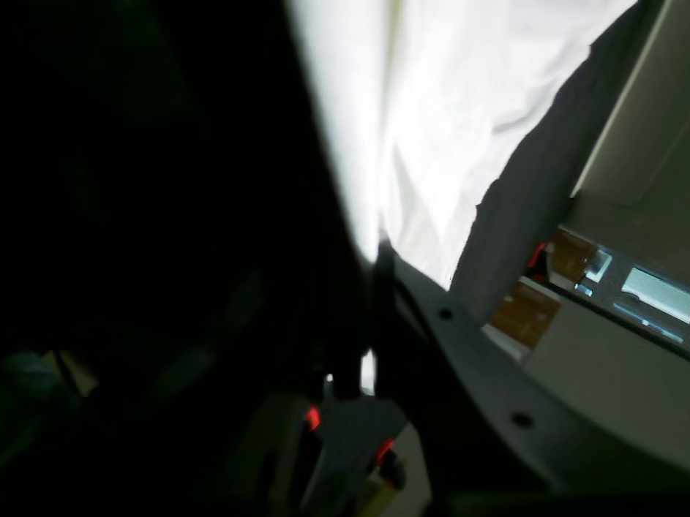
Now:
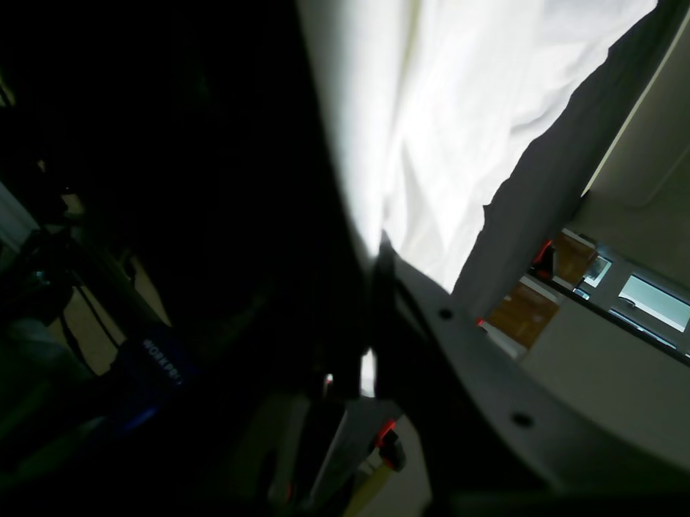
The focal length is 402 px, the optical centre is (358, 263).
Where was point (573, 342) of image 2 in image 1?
[577, 340]
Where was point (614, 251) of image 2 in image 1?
[612, 246]
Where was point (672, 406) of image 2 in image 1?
[681, 400]
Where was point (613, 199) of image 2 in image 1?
[605, 197]
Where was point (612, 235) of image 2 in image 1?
[606, 233]
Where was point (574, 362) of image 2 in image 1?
[579, 360]
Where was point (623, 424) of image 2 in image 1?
[633, 420]
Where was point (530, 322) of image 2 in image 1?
[533, 321]
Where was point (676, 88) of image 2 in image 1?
[660, 82]
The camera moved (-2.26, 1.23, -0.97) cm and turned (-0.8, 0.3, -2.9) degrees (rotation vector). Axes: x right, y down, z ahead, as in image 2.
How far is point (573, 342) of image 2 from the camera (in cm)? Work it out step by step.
In image 1: (577, 340)
Lens distortion: small
Without the rotation = (577, 340) rotated by (0.8, -0.3, 2.9) degrees = (570, 345)
Parallax in x = 570 - 573 = -3 px, too small to triangulate
Depth by eye ≈ 214.3 cm
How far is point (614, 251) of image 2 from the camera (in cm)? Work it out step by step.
In image 1: (612, 246)
Lens distortion: small
Without the rotation = (612, 246) rotated by (0.8, -0.3, 2.9) degrees = (610, 253)
Parallax in x = 610 - 614 = -4 px, too small to triangulate
Depth by eye ≈ 87.0 cm
